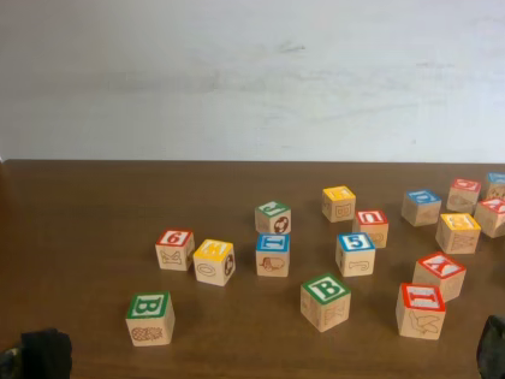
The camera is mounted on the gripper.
[request] Is the target, the wooden block at (421,308), left or right of where the fingers are?
[reply] Right
[request] how far do the fingers have to go forward to get to the wooden block at (421,308)
Use cm. Round it. Write numbers in words.
[reply] Sixteen centimetres
